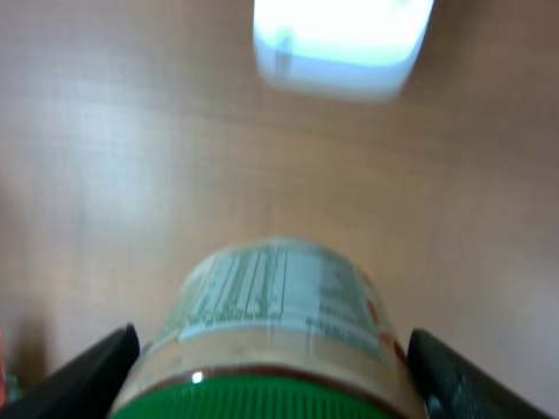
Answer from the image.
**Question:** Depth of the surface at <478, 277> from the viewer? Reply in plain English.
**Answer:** The range from the camera to the surface at <478, 277> is 24.4 centimeters.

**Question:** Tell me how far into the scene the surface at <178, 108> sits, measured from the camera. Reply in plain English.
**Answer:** The range from the camera to the surface at <178, 108> is 25.8 centimeters.

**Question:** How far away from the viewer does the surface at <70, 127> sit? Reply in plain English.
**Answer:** The picture puts the surface at <70, 127> at a depth of 26.5 centimeters.

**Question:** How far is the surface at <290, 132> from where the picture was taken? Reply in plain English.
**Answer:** Relative to the camera, the surface at <290, 132> sits at a depth of 25.2 centimeters.

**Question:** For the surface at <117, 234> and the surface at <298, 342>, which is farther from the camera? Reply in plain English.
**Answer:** When the surface at <117, 234> and the surface at <298, 342> are compared by camera distance, the farther is the surface at <117, 234>.

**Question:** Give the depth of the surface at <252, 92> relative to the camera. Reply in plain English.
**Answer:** Relative to the camera, the surface at <252, 92> sits at a depth of 25.3 centimeters.

